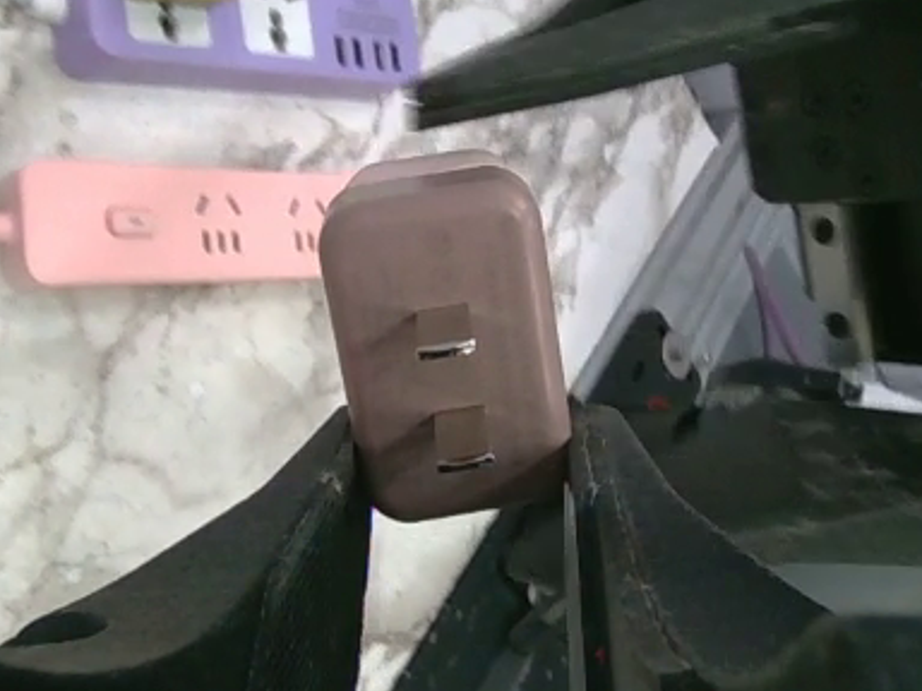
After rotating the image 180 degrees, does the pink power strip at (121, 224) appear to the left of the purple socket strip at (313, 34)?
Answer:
no
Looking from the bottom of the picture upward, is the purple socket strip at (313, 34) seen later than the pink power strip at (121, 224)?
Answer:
yes
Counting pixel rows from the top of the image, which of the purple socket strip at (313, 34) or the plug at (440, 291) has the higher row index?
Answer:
the plug
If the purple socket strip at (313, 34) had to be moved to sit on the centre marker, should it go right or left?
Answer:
right
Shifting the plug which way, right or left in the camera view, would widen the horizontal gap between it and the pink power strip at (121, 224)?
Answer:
right
